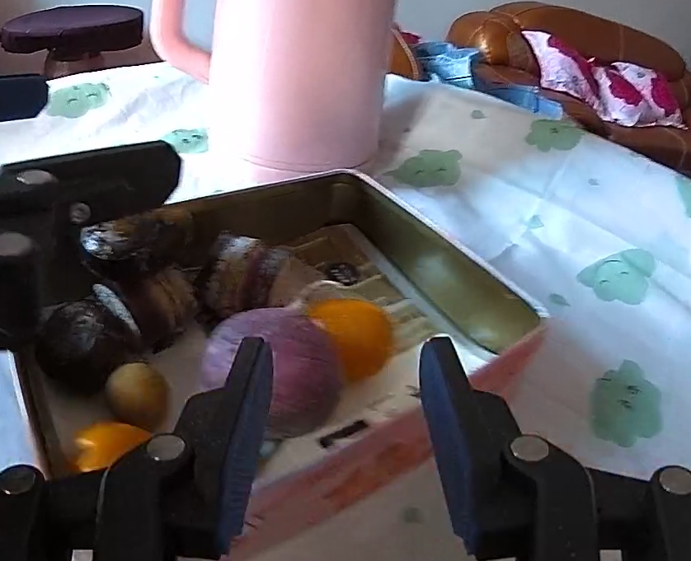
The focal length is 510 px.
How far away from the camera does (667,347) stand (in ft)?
0.883

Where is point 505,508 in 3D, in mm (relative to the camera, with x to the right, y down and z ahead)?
(24, 35, 69)

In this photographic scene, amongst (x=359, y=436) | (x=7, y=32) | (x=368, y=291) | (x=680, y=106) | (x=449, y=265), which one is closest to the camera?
(x=359, y=436)

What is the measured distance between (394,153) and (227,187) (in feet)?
0.499

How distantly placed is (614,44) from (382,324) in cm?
313.5

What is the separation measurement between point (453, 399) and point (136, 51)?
231.9 cm

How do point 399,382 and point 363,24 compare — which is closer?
point 399,382

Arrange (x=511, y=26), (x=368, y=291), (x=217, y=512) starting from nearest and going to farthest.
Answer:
(x=217, y=512), (x=368, y=291), (x=511, y=26)

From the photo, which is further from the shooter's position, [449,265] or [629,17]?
[629,17]

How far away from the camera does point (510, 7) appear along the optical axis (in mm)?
2416

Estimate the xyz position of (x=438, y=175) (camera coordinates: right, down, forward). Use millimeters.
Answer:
(75, -85, 399)

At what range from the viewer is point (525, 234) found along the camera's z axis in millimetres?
354

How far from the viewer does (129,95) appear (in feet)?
1.350

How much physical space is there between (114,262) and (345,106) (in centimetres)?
21.2

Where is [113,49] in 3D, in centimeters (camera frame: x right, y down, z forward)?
(-89.4, -85.9, 164.0)

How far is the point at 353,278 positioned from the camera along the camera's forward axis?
0.278m

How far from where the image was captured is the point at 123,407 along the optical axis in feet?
0.560

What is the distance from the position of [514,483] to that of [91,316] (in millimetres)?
175

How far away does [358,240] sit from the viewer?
0.298 metres

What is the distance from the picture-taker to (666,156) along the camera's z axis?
217.4 centimetres

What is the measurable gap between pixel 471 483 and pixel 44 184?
0.097 metres

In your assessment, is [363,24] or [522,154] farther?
[522,154]

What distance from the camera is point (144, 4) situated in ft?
6.453
